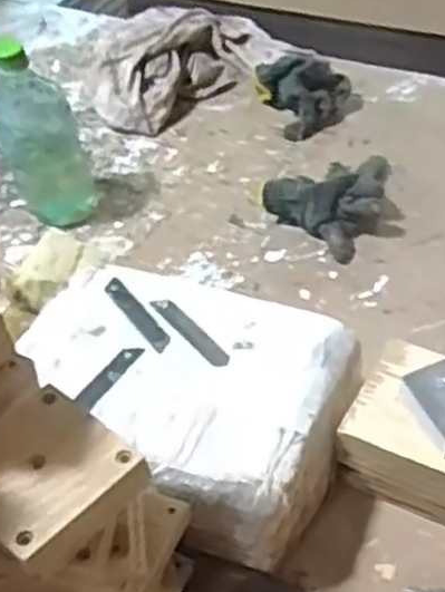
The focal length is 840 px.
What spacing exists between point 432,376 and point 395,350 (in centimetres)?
5.3

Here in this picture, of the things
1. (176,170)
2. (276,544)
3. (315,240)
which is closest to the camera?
(276,544)

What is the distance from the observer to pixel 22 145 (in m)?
0.887

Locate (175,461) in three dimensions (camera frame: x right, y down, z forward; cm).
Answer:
(-3.4, 11.8, 59.7)

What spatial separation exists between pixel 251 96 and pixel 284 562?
0.643 metres

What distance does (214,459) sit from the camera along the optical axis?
597mm

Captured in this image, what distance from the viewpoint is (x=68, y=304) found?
2.402ft

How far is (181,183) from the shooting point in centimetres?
99.2

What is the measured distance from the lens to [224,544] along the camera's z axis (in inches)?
23.70

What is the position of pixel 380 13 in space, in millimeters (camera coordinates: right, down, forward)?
(383, -677, 2062)

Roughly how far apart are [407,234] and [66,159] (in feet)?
1.221

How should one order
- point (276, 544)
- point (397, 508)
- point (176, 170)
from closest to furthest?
point (276, 544) → point (397, 508) → point (176, 170)

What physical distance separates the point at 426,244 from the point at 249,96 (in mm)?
341

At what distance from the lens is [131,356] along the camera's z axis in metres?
0.679

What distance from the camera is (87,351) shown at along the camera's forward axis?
686mm

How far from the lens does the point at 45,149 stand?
2.940 feet

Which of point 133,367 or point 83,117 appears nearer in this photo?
point 133,367

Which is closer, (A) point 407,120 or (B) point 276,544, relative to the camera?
(B) point 276,544

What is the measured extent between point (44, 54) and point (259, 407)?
2.507 feet

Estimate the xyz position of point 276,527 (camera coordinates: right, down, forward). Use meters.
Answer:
(0.038, 0.165, 0.586)

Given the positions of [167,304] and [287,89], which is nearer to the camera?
[167,304]

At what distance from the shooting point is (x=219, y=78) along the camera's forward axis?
3.662 ft

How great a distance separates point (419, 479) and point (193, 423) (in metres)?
0.178
